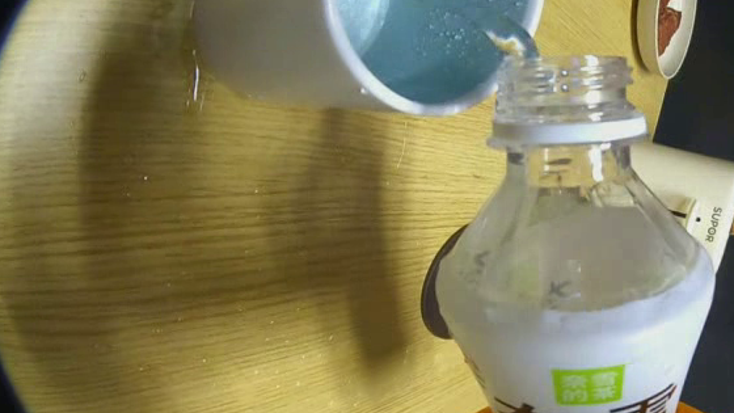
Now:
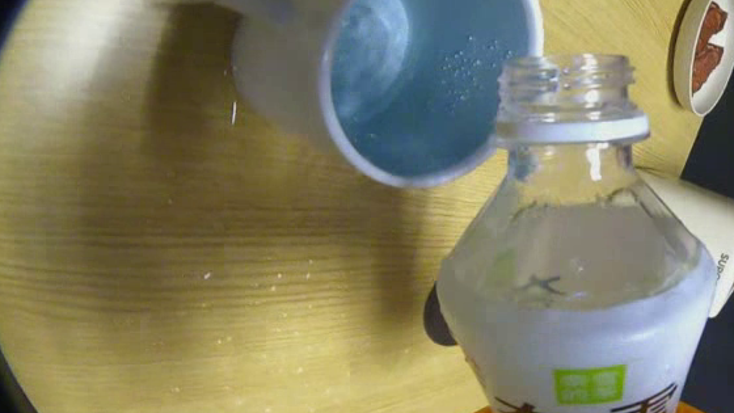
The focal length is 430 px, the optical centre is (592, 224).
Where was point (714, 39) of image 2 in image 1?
[672, 4]
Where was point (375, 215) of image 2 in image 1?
[359, 195]
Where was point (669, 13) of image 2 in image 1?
out of view
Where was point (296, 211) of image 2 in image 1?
[276, 195]
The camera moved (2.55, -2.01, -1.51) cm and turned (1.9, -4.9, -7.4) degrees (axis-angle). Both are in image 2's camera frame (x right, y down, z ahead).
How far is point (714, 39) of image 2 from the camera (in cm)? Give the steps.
Same point in image 1: (672, 4)
Lens distortion: too large to triangulate
Depth by eye ≈ 49.3 cm
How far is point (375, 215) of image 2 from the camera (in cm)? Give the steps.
Same point in image 1: (359, 195)
Lens distortion: too large to triangulate
Depth by eye ≈ 23.5 cm
